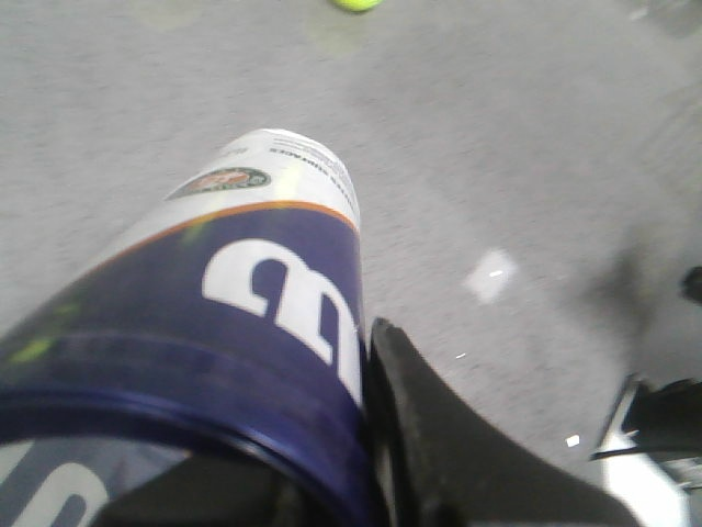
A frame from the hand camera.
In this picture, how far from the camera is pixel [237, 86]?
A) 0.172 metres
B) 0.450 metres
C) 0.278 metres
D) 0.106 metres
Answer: B)
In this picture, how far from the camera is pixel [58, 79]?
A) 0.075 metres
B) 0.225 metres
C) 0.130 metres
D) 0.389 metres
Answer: D)
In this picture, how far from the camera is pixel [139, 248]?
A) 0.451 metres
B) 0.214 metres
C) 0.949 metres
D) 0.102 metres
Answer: D)
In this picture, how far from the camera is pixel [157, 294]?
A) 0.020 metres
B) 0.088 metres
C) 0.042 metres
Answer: B)
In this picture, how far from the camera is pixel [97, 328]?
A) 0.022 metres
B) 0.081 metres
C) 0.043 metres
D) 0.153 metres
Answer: B)
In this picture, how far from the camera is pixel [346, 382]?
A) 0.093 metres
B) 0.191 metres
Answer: A)
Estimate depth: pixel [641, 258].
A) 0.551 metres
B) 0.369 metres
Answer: A)
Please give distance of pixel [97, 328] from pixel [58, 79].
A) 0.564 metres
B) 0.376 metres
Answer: B)
